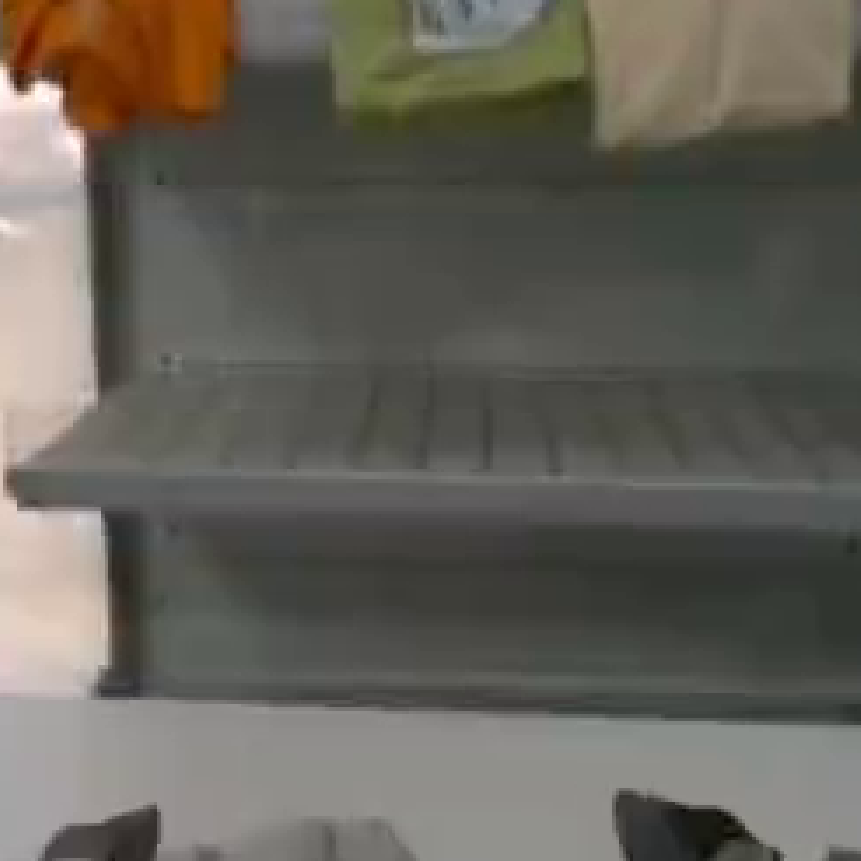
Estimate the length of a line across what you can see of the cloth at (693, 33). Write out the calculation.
Actual span ~ 18.9 cm
Edge pixels: (589, 33), (852, 33)
Span in the image = 852 - 589 = 263 px
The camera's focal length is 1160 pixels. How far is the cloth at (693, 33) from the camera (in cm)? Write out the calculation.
Distance = focal length * actual span / span in the image = 1160 * 18.9 / 263 = 83.4 cm
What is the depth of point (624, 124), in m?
0.853
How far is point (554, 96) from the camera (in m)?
0.855
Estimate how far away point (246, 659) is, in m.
1.441
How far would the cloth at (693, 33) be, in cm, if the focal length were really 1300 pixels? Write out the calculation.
Distance = focal length * actual span / span in the image = 1300 * 18.9 / 263 = 93.4 cm
